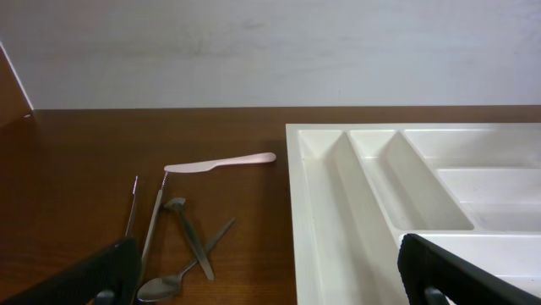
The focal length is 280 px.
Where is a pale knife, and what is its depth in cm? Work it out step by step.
Pixel: (219, 163)
Edges: (165, 171), (275, 156)
Span in the image = sqrt((275 - 165)**2 + (171 - 156)**2) = 111 px
Actual span ~ 17.3 cm
Depth = focal length * actual span / span in the image = 280 * 17.3 / 111 = 43.6 cm
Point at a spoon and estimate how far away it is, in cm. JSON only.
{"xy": [165, 286], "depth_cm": 26.1}
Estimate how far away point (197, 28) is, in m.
0.552
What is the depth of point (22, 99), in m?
0.619
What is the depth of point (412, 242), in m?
0.088
